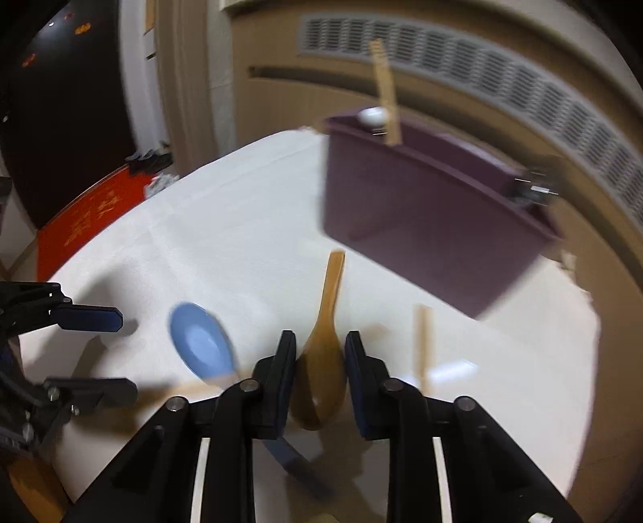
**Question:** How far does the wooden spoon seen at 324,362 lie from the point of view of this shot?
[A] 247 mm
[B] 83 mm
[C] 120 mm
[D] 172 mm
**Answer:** C

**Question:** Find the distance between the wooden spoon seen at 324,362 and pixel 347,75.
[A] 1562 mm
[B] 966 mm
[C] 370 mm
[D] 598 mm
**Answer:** C

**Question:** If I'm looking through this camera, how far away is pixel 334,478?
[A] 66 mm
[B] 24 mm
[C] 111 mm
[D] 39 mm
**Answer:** C

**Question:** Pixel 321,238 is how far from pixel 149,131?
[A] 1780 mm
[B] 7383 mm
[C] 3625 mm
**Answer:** A

